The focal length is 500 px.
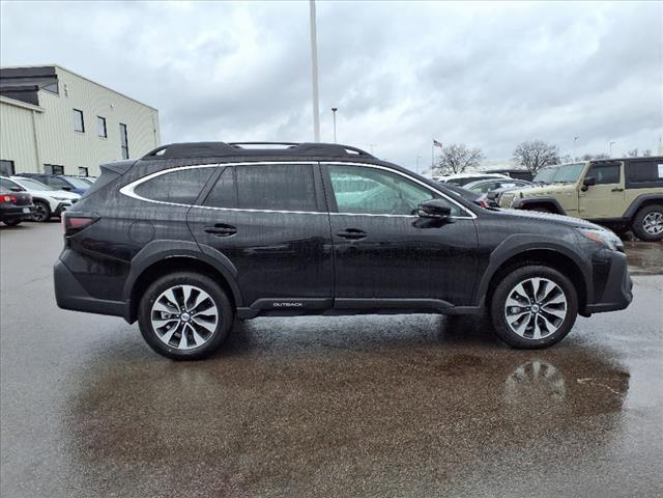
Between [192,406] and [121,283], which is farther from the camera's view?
[121,283]

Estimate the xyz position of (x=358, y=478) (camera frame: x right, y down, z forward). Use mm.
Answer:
(146, 1221, 2658)

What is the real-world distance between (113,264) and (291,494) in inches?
103

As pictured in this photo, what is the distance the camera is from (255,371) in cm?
411

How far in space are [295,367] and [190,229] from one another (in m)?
1.47

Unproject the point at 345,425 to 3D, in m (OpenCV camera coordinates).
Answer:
(0.09, 1.14, 3.21)

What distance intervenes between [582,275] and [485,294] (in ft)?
2.90

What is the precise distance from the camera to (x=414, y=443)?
299cm

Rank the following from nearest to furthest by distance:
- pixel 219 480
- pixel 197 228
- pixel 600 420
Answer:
pixel 219 480 < pixel 600 420 < pixel 197 228

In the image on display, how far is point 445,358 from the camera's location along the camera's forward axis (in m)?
4.34

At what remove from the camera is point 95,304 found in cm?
429

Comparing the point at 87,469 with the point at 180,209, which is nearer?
the point at 87,469

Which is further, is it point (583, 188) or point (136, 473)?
point (583, 188)

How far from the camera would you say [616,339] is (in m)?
4.75

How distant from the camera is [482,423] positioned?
3.20 metres

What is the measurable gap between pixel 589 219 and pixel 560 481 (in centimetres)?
983

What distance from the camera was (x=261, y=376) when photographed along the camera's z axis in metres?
4.02

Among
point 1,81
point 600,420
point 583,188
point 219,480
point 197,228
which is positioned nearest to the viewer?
point 219,480

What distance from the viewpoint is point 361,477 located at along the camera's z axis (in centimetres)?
267

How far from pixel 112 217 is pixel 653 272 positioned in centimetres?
806

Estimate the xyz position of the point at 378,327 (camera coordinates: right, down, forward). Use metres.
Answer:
(0.50, 0.83, 5.28)

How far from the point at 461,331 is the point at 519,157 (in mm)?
77680

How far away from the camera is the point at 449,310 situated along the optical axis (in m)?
4.39
